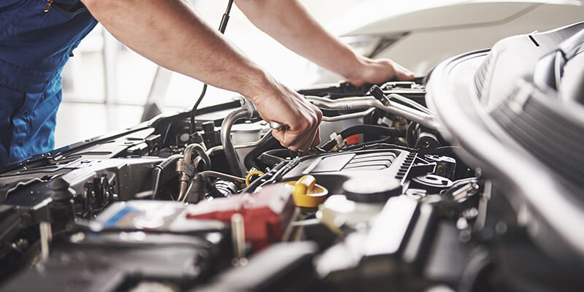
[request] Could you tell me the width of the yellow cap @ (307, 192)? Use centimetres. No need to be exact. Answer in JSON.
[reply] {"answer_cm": 6}
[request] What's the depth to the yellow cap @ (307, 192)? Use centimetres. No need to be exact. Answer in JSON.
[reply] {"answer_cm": 111}
